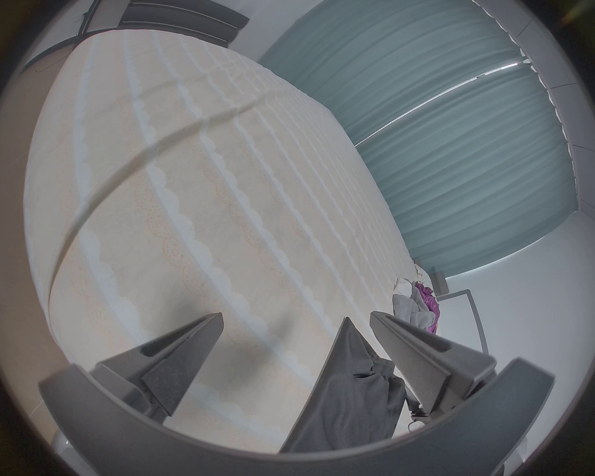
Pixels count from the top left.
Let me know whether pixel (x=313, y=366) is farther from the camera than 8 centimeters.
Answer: yes
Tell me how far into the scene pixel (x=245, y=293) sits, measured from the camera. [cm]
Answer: approximately 15 centimeters
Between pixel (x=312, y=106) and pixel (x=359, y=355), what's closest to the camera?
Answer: pixel (x=359, y=355)
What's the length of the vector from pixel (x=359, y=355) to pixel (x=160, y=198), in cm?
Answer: approximately 34 centimeters
